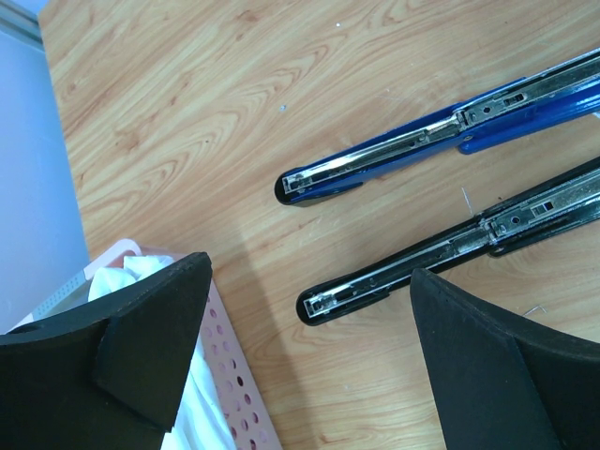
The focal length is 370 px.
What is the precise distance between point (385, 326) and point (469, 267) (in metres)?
0.073

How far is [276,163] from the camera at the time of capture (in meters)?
0.325

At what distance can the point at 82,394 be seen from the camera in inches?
2.79

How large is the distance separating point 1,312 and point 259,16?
385 millimetres

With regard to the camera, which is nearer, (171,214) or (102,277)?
(102,277)

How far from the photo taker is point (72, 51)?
1.544 ft

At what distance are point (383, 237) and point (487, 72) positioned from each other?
5.42 inches

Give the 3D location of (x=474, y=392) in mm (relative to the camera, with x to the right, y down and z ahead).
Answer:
(46, 44, 98)

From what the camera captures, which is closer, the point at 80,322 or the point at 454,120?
the point at 80,322

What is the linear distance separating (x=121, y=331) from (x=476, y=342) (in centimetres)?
8.9

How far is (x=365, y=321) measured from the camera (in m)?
0.279

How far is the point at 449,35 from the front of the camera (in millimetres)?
269

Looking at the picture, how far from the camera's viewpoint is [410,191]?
0.272 meters

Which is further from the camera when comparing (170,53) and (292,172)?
(170,53)

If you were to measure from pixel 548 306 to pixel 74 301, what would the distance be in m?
0.369

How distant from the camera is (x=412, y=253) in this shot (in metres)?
0.245

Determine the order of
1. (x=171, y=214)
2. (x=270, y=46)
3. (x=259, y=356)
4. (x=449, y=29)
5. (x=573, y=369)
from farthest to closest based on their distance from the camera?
(x=171, y=214) > (x=270, y=46) > (x=259, y=356) > (x=449, y=29) > (x=573, y=369)

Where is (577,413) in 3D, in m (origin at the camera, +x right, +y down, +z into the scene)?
(0.046, 0.032, 0.062)

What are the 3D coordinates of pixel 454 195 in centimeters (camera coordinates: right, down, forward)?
(10.5, -2.3, 25.9)

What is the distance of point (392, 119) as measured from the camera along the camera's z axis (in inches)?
11.14

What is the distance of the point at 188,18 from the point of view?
1.267 ft

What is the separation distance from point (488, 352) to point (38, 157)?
54.2 centimetres

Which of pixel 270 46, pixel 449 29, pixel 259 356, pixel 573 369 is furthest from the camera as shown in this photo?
pixel 270 46
